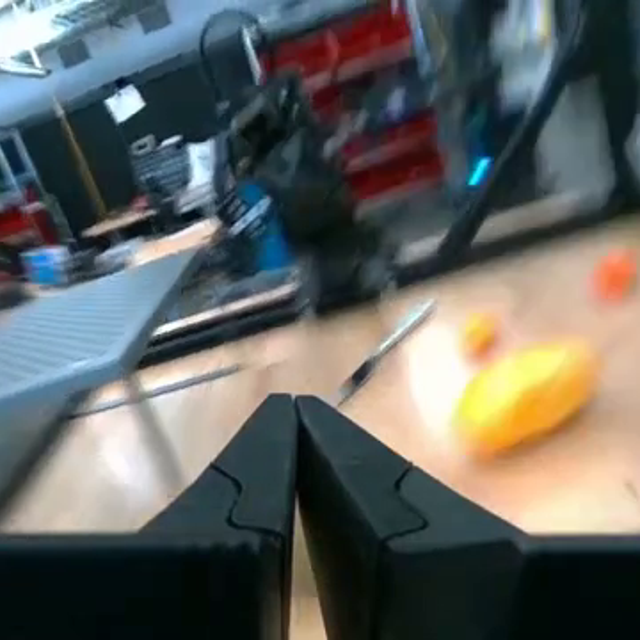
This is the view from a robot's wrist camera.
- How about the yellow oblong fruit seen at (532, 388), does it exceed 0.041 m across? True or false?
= true
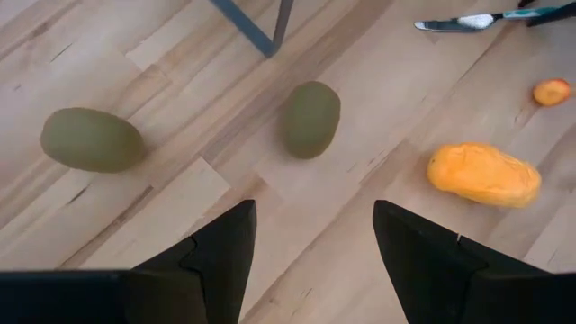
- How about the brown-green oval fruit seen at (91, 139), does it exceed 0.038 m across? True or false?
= true
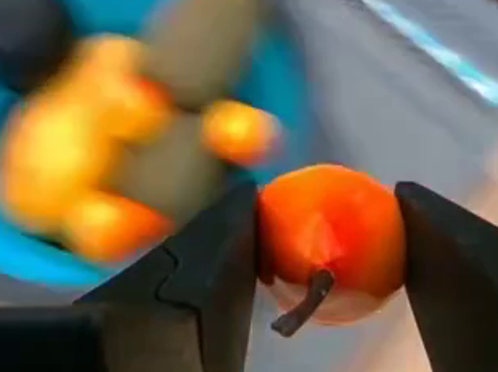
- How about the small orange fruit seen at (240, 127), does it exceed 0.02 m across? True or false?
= true
